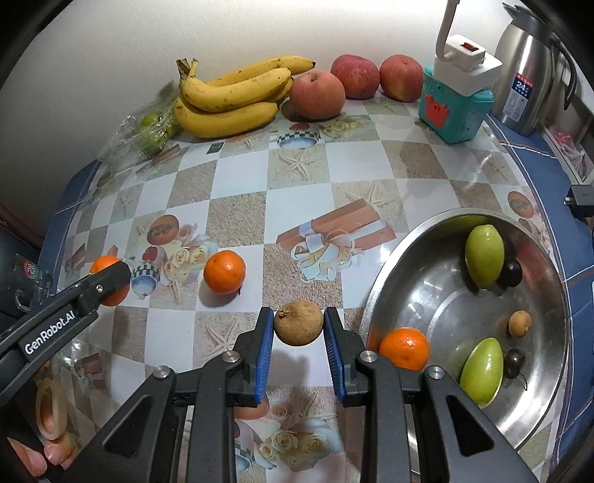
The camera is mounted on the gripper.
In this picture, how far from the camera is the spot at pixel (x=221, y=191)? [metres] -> 0.239 metres
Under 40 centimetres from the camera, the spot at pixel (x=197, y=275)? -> yes
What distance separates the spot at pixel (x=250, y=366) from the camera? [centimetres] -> 7.6 centimetres
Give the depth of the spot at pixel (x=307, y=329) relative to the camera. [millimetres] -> 109 millimetres
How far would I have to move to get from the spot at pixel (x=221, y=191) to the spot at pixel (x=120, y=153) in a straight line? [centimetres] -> 27.0 centimetres
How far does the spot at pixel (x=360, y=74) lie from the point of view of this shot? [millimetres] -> 231 millimetres
